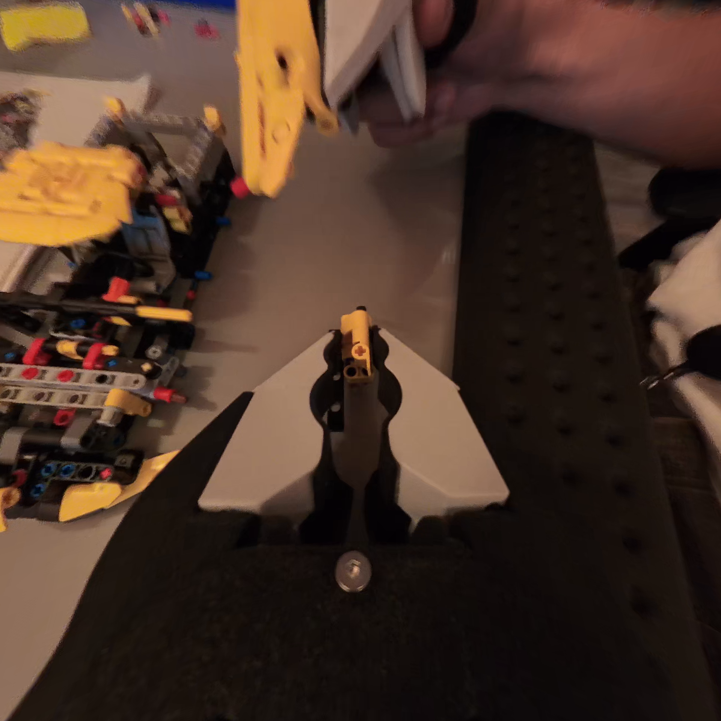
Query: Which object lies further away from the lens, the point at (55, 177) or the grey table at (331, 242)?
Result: the grey table at (331, 242)
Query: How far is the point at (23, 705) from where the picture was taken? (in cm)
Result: 4.0 centimeters
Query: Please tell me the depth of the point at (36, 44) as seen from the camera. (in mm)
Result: 309 millimeters
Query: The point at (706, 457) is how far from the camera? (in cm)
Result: 17.4 centimeters
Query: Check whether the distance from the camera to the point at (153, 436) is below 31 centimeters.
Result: yes
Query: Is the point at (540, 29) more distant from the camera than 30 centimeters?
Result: no
